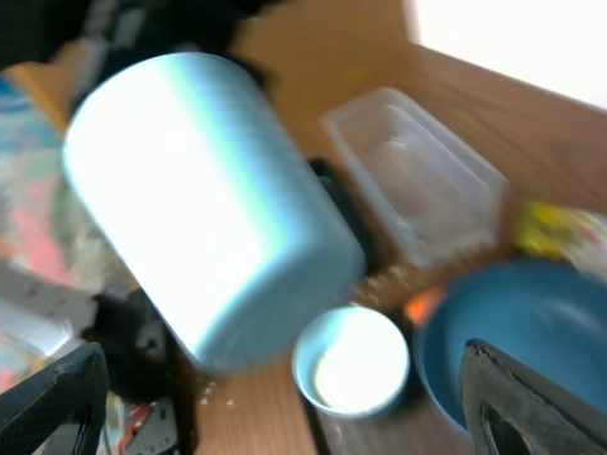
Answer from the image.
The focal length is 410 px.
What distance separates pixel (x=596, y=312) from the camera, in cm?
40.8 cm
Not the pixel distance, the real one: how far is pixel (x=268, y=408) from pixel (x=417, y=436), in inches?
6.6 in
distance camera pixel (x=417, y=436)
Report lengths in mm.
404 mm
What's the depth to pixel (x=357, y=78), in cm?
98.8 cm
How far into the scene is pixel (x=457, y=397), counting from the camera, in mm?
410 mm
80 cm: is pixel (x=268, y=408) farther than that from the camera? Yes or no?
no
